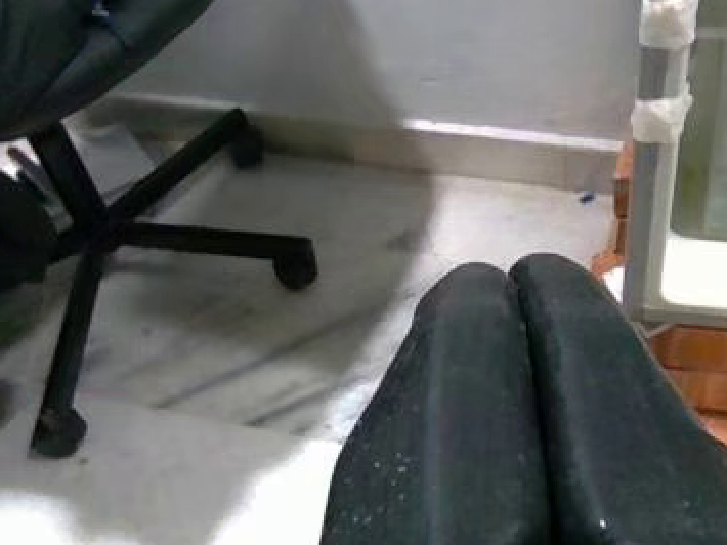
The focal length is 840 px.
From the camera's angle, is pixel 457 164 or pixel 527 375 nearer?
pixel 527 375

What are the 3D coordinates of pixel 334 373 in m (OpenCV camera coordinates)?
(-0.034, 0.124, 1.032)

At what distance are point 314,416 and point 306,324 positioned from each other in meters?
0.147

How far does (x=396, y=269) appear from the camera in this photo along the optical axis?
1141 millimetres

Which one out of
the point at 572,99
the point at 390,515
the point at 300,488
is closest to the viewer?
the point at 390,515

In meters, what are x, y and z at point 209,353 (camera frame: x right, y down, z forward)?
(-0.194, 0.103, 1.093)

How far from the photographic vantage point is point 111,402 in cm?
106.3

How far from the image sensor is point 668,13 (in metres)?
0.525

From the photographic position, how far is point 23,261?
810 millimetres

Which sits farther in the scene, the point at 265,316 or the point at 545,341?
the point at 265,316

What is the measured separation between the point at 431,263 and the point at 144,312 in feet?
1.288

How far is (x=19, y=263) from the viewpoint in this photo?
807 millimetres

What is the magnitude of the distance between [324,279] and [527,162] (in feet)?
1.102

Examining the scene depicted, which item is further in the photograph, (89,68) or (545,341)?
(89,68)

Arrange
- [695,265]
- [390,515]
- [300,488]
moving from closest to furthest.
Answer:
[390,515] → [695,265] → [300,488]

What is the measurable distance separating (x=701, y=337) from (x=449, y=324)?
0.748 metres

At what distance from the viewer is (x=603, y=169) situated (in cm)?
114.8

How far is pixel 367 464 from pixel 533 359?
1.8 cm

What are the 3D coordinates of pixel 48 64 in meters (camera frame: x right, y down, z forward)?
(-0.267, -0.177, 0.737)

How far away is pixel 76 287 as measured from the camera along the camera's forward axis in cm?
109.7

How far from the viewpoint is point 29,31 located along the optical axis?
728 mm

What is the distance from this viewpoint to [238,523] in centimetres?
91.5

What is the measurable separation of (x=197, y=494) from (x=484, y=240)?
0.496m
